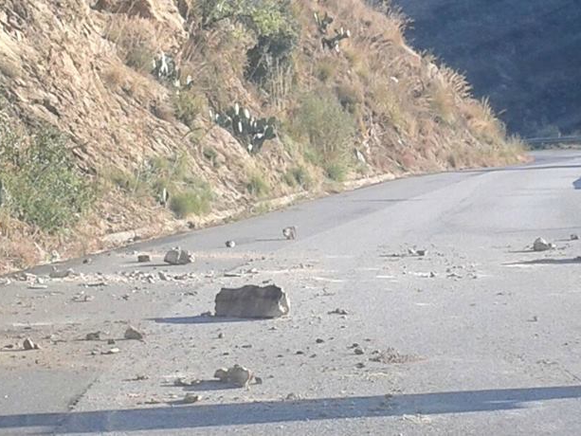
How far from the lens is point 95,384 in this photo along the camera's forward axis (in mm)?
8249

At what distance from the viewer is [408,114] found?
46.7 meters

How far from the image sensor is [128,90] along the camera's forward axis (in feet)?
81.7

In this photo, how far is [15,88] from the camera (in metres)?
20.2

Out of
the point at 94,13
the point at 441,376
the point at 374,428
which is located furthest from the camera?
the point at 94,13

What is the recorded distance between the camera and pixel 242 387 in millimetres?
8119

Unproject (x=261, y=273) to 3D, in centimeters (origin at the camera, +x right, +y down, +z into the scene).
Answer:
(-33, 62, 1407)

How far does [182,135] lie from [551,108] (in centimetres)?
5584

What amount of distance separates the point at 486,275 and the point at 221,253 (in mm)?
4062

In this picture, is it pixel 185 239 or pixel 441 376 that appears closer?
pixel 441 376

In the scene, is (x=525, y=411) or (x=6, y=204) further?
(x=6, y=204)

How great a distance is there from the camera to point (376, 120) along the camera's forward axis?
43.4 meters

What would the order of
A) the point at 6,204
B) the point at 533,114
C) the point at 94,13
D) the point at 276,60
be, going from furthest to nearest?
the point at 533,114
the point at 276,60
the point at 94,13
the point at 6,204

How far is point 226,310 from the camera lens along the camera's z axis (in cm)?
1097

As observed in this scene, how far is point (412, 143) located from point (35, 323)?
35546mm

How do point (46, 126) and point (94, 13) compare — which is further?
point (94, 13)

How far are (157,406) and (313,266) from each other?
705 centimetres

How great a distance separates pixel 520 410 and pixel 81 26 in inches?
736

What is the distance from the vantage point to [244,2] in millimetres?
32193

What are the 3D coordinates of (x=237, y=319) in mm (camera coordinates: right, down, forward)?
(-451, 868, 10798)

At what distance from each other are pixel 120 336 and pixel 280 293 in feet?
5.18

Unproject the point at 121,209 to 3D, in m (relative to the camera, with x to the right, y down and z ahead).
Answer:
(-2.61, -0.12, 19.72)

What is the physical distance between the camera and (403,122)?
4538 centimetres
